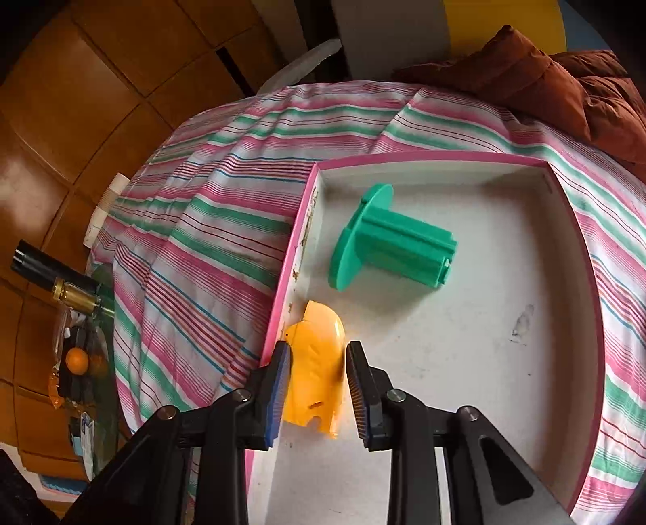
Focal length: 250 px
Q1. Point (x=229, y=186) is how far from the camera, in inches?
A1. 10.9 in

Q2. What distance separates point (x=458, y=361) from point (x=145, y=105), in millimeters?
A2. 1055 mm

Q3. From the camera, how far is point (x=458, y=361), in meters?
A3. 0.116 m

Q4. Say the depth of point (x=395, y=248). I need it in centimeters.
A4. 12.3 cm

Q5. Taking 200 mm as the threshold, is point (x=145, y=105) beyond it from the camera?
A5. yes

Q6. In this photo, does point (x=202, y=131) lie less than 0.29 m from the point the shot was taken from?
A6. no

